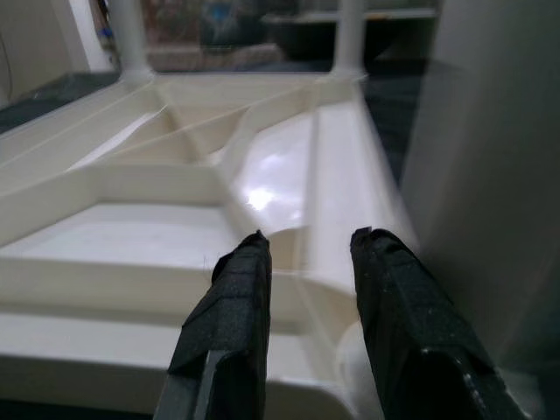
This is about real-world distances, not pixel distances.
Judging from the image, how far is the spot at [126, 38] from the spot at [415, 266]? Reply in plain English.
The 3D distance between the spot at [126, 38] and the spot at [415, 266] comes to 517mm.
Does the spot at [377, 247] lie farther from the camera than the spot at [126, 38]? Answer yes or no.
No
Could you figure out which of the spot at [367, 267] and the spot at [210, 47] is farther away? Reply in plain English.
For the spot at [367, 267] versus the spot at [210, 47], the deeper object is the spot at [210, 47].
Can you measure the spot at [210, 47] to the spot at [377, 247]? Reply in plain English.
Going straight from the spot at [210, 47] to the spot at [377, 247] covers 984mm.
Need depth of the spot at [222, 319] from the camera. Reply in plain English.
In camera coordinates, the spot at [222, 319] has a depth of 65mm.
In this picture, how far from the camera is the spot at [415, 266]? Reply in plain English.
The depth of the spot at [415, 266] is 76mm.
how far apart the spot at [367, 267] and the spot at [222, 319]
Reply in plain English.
The vector from the spot at [367, 267] to the spot at [222, 319] has a length of 37mm.
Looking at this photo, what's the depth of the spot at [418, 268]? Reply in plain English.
From the lens, the spot at [418, 268] is about 76mm away.
